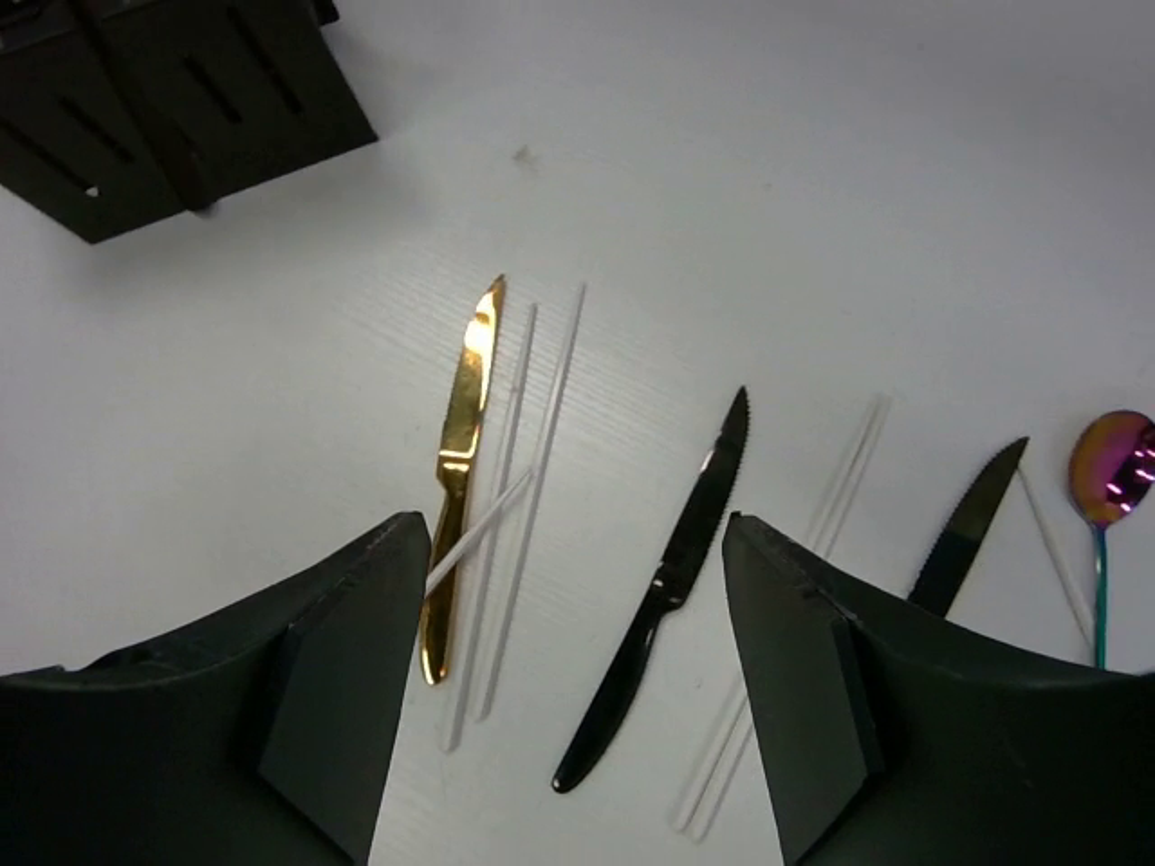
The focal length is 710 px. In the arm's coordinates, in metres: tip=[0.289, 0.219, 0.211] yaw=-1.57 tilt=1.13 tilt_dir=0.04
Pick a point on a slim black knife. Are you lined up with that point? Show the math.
Slim black knife: at (659, 596)
Going straight down, the gripper lands at: (609, 587)
Error right in the image ≈ 0.024 m
Error up in the image ≈ -0.004 m
Image right, in the arm's axes = (cos(yaw), sin(yaw)) = (cos(-1.57), sin(-1.57)) = (0.001, -1.000)
Image up, in the arm's axes = (-sin(yaw), cos(yaw)) = (1.000, 0.001)
Move = error right × image right + error up × image up = 0.024 × (0.001, -1.000) + (-0.004) × (1.000, 0.001) = (-0.004, -0.024) m
New position = tip + move = (0.289, 0.219) + (-0.004, -0.024) = (0.285, 0.195) m
Distance to move = √((-0.004)² + (-0.024)²) = 0.024 m
Lined up (within 0.02 m)? 0.024 ≥ 0.02, so no
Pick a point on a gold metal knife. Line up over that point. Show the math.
Gold metal knife: at (461, 451)
Going straight down, the gripper lands at: (609, 587)
Error right in the image ≈ -0.076 m
Error up in the image ≈ 0.069 m
Image right, in the arm's axes = (cos(yaw), sin(yaw)) = (cos(-1.57), sin(-1.57)) = (0.001, -1.000)
Image up, in the arm's axes = (-sin(yaw), cos(yaw)) = (1.000, 0.001)
Move = error right × image right + error up × image up = -0.076 × (0.001, -1.000) + 0.069 × (1.000, 0.001) = (0.069, 0.076) m
New position = tip + move = (0.289, 0.219) + (0.069, 0.076) = (0.358, 0.295) m
Distance to move = √(0.069² + 0.076²) = 0.103 m
Lined up already (within 0.02 m)? 0.103 ≥ 0.02, so no
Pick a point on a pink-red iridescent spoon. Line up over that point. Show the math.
Pink-red iridescent spoon: at (1116, 466)
Going straight down, the gripper lands at: (609, 587)
Error right in the image ≈ 0.236 m
Error up in the image ≈ 0.052 m
Image right, in the arm's axes = (cos(yaw), sin(yaw)) = (cos(-1.57), sin(-1.57)) = (0.001, -1.000)
Image up, in the arm's axes = (-sin(yaw), cos(yaw)) = (1.000, 0.001)
Move = error right × image right + error up × image up = 0.236 × (0.001, -1.000) + 0.052 × (1.000, 0.001) = (0.052, -0.236) m
New position = tip + move = (0.289, 0.219) + (0.052, -0.236) = (0.341, -0.017) m
Distance to move = √(0.052² + (-0.236)²) = 0.242 m
Lined up already (within 0.02 m)? 0.242 ≥ 0.02, so no
